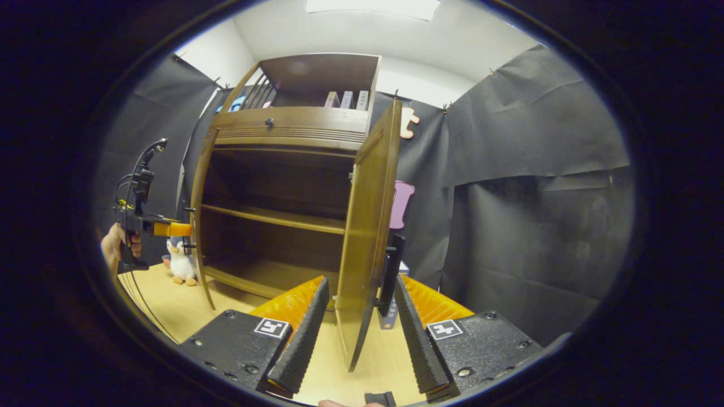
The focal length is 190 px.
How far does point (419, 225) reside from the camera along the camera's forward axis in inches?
45.42

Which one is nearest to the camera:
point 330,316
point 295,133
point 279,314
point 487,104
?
point 279,314

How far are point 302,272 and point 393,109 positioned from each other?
30.08 inches

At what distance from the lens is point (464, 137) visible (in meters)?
0.916

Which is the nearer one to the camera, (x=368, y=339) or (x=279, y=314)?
(x=279, y=314)

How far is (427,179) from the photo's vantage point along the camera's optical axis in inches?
45.41

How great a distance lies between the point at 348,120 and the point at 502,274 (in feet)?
2.782

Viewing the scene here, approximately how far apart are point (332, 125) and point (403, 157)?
77.6 cm

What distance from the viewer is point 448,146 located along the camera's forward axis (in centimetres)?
118.2

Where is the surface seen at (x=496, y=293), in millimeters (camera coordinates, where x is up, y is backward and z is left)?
(-404, -522, -549)

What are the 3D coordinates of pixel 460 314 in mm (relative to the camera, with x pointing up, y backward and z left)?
(-69, -76, -55)

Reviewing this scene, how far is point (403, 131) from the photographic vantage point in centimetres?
113.3

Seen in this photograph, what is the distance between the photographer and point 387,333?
0.487 meters

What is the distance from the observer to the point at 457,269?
0.879 m

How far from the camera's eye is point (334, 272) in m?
0.786

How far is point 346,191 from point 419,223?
1.985 ft

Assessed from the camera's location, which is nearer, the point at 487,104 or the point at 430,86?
the point at 487,104

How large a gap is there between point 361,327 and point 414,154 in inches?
46.16

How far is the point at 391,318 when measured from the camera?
0.503 meters

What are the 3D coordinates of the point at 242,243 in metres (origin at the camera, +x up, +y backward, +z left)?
(-0.207, -0.756, 0.609)

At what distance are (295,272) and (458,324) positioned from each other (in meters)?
0.774

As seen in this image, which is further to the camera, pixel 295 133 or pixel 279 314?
pixel 295 133

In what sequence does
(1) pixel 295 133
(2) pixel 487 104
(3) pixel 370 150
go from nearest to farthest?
(3) pixel 370 150, (1) pixel 295 133, (2) pixel 487 104
